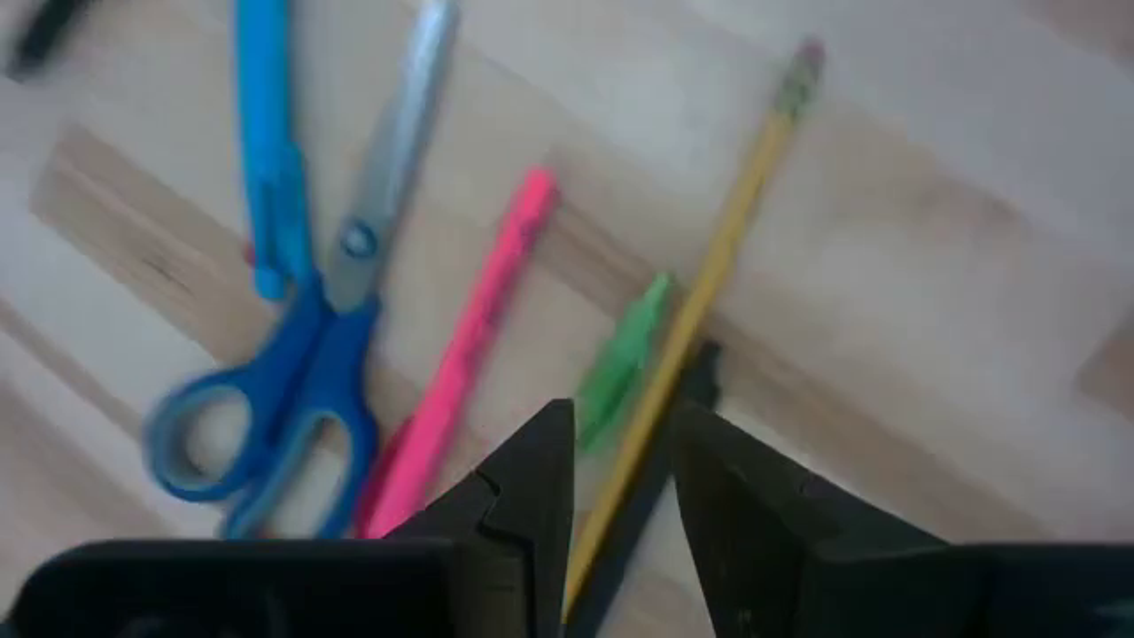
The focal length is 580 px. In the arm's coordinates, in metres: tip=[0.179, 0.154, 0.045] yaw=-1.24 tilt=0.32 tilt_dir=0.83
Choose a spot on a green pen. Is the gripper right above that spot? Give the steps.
Green pen: pixel (605, 396)
Going straight down, the gripper lands at: (638, 369)
Error right in the picture ≈ -0.010 m
Error up in the picture ≈ -0.008 m
Picture right, in the arm's axes = (cos(yaw), sin(yaw)) = (cos(-1.24), sin(-1.24)) = (0.325, -0.946)
Picture up, in the arm's axes = (-sin(yaw), cos(yaw)) = (0.946, 0.325)
Move = error right · picture right + error up · picture up = -0.010 · (0.325, -0.946) + (-0.008) · (0.946, 0.325) = (-0.011, 0.007) m
Target = tip + move = (0.179, 0.154) + (-0.011, 0.007) = (0.168, 0.161) m
Distance to move = √((-0.011)² + 0.007²) = 0.013 m
Lined up (within 0.02 m)? 0.013 < 0.02, so yes
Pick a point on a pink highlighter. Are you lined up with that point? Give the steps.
Pink highlighter: pixel (415, 451)
Going straight down, the gripper lands at: (638, 369)
Error right in the picture ≈ -0.067 m
Error up in the picture ≈ -0.027 m
Picture right, in the arm's axes = (cos(yaw), sin(yaw)) = (cos(-1.24), sin(-1.24)) = (0.325, -0.946)
Picture up, in the arm's axes = (-sin(yaw), cos(yaw)) = (0.946, 0.325)
Move = error right · picture right + error up · picture up = -0.067 · (0.325, -0.946) + (-0.027) · (0.946, 0.325) = (-0.047, 0.055) m
Target = tip + move = (0.179, 0.154) + (-0.047, 0.055) = (0.132, 0.209) m
Distance to move = √((-0.047)² + 0.055²) = 0.072 m
Lined up (within 0.02 m)? 0.072 ≥ 0.02, so no
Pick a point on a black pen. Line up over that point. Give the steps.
Black pen: pixel (38, 55)
Going straight down, the gripper lands at: (638, 369)
Error right in the picture ≈ -0.209 m
Error up in the picture ≈ 0.103 m
Picture right, in the arm's axes = (cos(yaw), sin(yaw)) = (cos(-1.24), sin(-1.24)) = (0.325, -0.946)
Picture up, in the arm's axes = (-sin(yaw), cos(yaw)) = (0.946, 0.325)
Move = error right · picture right + error up · picture up = -0.209 · (0.325, -0.946) + 0.103 · (0.946, 0.325) = (0.030, 0.231) m
Target = tip + move = (0.179, 0.154) + (0.030, 0.231) = (0.209, 0.385) m
Distance to move = √(0.030² + 0.231²) = 0.233 m
Lined up to begin with (within 0.02 m)? 0.233 ≥ 0.02, so no
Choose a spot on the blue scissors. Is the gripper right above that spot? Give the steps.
Blue scissors: pixel (296, 383)
Going straight down, the gripper lands at: (638, 369)
Error right in the picture ≈ -0.108 m
Error up in the picture ≈ -0.007 m
Picture right, in the arm's axes = (cos(yaw), sin(yaw)) = (cos(-1.24), sin(-1.24)) = (0.325, -0.946)
Picture up, in the arm's axes = (-sin(yaw), cos(yaw)) = (0.946, 0.325)
Move = error right · picture right + error up · picture up = -0.108 · (0.325, -0.946) + (-0.007) · (0.946, 0.325) = (-0.042, 0.100) m
Target = tip + move = (0.179, 0.154) + (-0.042, 0.100) = (0.137, 0.254) m
Distance to move = √((-0.042)² + 0.100²) = 0.108 m
Lined up (within 0.02 m)? 0.108 ≥ 0.02, so no
